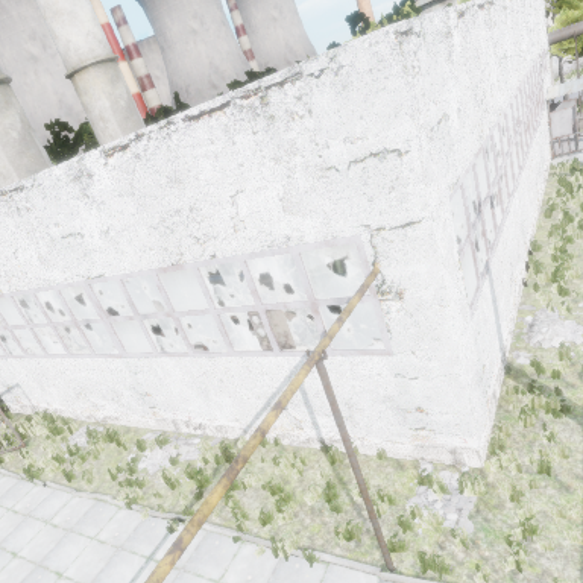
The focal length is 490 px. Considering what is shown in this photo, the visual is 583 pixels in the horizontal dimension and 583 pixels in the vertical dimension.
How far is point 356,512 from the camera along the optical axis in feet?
31.4

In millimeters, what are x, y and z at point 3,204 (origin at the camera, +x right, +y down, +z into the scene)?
(-7627, -2273, 12562)

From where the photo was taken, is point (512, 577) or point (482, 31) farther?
point (482, 31)

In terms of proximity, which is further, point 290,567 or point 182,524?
point 182,524

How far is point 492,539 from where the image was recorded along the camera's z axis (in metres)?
8.24

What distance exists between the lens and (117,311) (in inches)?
902

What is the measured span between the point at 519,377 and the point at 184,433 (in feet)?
30.0

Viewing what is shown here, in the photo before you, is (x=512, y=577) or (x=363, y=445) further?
(x=363, y=445)

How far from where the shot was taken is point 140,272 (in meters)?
11.5

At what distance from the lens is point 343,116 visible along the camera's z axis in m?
7.65

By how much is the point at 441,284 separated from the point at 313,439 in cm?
532

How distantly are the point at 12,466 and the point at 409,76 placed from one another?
16.3m

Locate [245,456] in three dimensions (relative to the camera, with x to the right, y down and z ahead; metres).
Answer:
(-0.51, 1.78, 5.07)

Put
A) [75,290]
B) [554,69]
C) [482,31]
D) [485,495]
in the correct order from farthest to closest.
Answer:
[554,69] > [75,290] > [482,31] > [485,495]

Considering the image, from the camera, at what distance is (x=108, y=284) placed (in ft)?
78.6

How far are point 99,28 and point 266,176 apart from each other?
23.1 meters

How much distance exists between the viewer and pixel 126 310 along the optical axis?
20.8m

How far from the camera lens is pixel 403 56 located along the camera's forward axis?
7134mm

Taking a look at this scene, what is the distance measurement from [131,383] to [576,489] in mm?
11194

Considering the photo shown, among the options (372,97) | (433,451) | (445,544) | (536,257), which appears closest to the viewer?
(372,97)

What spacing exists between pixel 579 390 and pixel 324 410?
553 centimetres

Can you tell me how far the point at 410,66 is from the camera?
24.3 ft

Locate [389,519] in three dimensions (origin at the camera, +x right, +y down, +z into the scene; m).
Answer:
(1.86, 4.43, 9.18)
